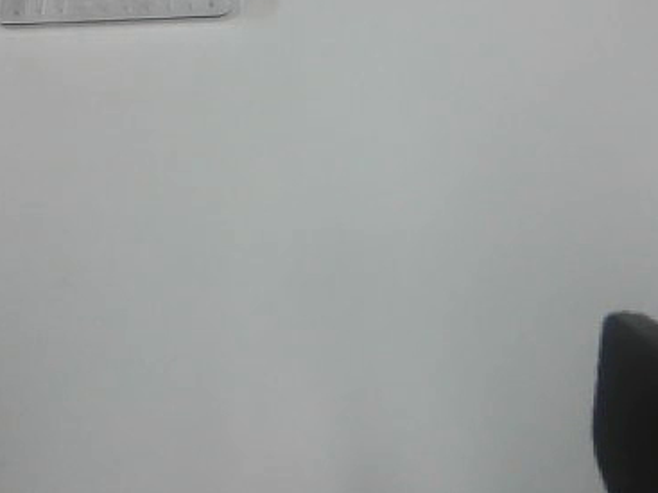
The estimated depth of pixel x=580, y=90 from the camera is 42 centimeters.
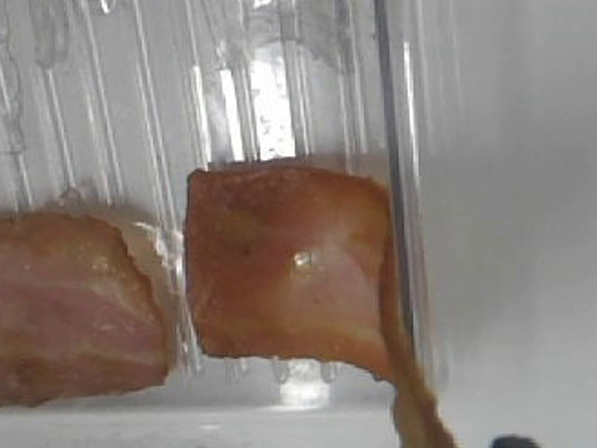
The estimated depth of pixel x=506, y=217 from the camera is 18 centimeters.
